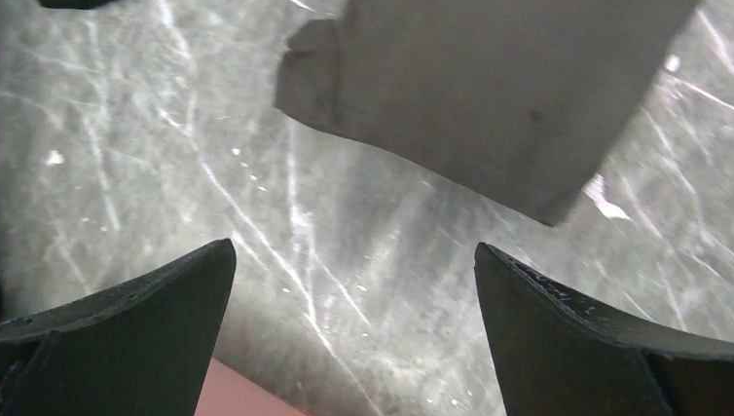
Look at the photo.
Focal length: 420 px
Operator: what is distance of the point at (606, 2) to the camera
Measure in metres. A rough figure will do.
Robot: Looks like 0.23 metres.
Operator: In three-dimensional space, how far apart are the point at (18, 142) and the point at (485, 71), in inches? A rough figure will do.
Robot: Approximately 13 inches.
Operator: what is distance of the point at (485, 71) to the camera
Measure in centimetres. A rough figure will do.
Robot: Roughly 25 centimetres.
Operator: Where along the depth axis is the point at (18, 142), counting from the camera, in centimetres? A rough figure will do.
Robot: The camera is 30 centimetres from the point at (18, 142).
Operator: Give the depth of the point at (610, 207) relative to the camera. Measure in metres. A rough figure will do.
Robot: It's roughly 0.24 metres from the lens.
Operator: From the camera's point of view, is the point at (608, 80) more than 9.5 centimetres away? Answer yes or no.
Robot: yes
